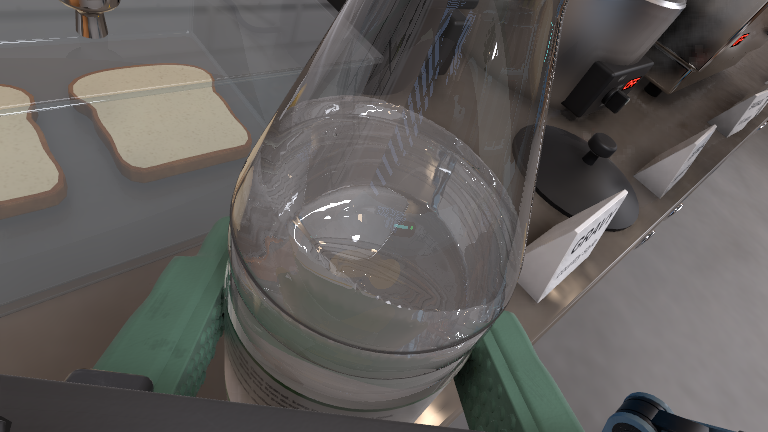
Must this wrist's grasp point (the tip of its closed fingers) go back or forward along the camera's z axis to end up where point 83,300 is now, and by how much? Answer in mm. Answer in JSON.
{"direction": "forward", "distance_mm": 109}

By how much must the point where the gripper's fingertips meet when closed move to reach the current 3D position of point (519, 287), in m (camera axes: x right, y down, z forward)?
(0.130, 0.046, 0.238)

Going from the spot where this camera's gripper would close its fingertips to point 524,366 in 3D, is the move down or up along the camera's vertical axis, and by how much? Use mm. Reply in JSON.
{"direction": "down", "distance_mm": 19}

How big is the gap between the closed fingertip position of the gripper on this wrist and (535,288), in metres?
0.27

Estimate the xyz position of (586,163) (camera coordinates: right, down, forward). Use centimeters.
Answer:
(23.4, -6.1, 51.8)

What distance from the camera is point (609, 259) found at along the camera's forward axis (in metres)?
0.46

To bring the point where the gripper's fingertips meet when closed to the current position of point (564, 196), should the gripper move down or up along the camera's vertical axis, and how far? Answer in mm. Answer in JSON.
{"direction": "up", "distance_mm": 37}

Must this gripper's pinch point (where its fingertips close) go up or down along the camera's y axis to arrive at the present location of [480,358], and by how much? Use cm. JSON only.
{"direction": "down", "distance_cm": 1.9}

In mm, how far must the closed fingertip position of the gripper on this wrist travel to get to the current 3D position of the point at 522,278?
272

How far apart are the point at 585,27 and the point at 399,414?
57.0 cm

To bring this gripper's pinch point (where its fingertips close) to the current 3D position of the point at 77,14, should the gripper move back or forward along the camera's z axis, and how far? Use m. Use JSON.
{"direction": "forward", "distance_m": 0.037}

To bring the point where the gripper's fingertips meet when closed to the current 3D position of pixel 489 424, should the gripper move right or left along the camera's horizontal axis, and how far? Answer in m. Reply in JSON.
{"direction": "right", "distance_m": 0.036}

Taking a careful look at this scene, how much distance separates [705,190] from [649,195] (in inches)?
99.26

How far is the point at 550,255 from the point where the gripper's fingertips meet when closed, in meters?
0.26

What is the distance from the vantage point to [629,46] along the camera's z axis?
0.56m

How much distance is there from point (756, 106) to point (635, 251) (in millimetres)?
1266

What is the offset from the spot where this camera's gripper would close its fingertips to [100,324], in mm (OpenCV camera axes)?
(-149, 45, 104)

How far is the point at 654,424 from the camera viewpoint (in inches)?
30.86

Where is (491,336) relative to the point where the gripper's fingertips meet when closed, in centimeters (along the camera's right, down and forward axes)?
(4.0, 1.5, -3.7)

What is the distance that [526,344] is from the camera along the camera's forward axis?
4.50 inches
